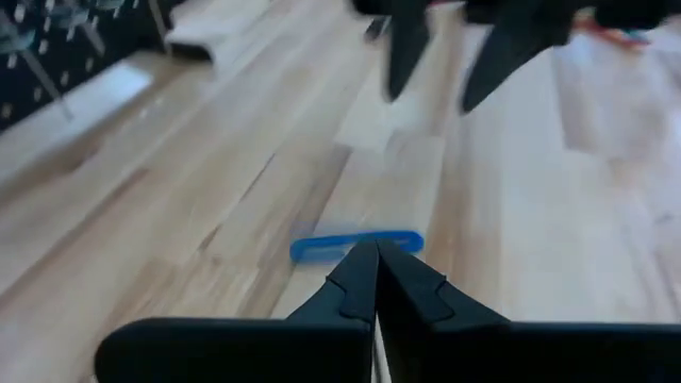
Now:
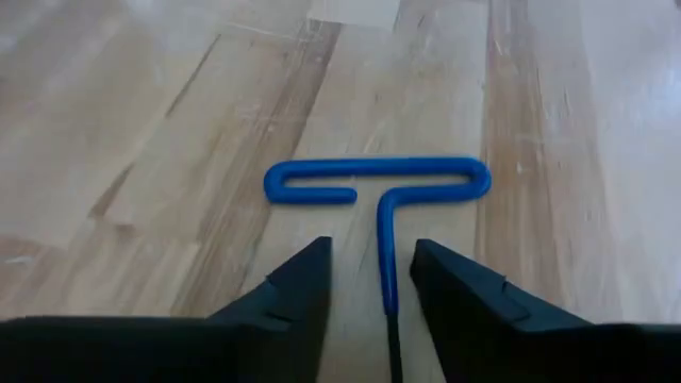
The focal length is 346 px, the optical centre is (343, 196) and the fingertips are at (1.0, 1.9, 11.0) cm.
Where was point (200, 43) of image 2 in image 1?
[262, 157]
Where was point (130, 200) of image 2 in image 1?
[220, 243]
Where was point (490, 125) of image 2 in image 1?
[436, 213]
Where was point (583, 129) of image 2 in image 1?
[493, 221]
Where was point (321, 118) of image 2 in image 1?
[334, 205]
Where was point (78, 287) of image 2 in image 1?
[189, 288]
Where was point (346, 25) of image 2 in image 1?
[355, 147]
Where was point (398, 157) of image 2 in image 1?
[377, 231]
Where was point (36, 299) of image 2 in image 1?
[167, 291]
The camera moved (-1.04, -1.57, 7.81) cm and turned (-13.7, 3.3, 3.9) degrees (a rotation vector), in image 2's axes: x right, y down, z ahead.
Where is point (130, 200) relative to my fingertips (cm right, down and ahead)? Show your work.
In image 1: (220, 243)
Lens distortion: small
Without the rotation = (220, 243) rotated by (13.7, -3.3, -3.9) degrees = (199, 169)
Disparity in x = 199 - 130 = 69 px
Pixels from centre = 199 - 343 = -144 px
Depth = (focal length * move right - pixels from centre * move ahead) / disparity = (346 * (-1.04) - (-144) * 7.81) / 69 = (-359.84 - (-1124.64)) / 69 = 764.8 / 69 = 11.1 cm
Right of the camera = (x - centre x) * depth / focal length = (130 - 343) * 11.1 / 346 = -6.8 cm
Down from the camera = (y - centre y) * depth / focal length = (200 - 196) * 11.1 / 346 = 0.1 cm
Offset = (right, down, depth) - fingertips = (-6.8, 0.1, 11.1) - (1.0, 1.9, 11.0) = (-7.8, -1.8, 0.1) cm
If I closed now, would that point be between the fingertips? no
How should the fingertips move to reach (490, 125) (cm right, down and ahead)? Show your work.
In image 1: (436, 213)
Lens distortion: small
Without the rotation = (436, 213) rotated by (13.7, -3.3, -3.9) degrees = (415, 124)
Disparity in x = 415 - 490 = -75 px
Pixels from centre = 415 - 343 = 72 px
Depth = (focal length * move right - pixels from centre * move ahead) / disparity = (346 * (-1.04) - 72 * 7.81) / (-75) = (-359.84 - 562.32) / (-75) = -922.16 / (-75) = 12.3 cm
Right of the camera = (x - centre x) * depth / focal length = (490 - 343) * 12.3 / 346 = 5.2 cm
Down from the camera = (y - centre y) * depth / focal length = (125 - 196) * 12.3 / 346 = -2.5 cm
Offset = (right, down, depth) - fingertips = (5.2, -2.5, 12.3) - (1.0, 1.9, 11.0) = (4.2, -4.4, 1.3) cm
If I closed now, would that point be between the fingertips? no
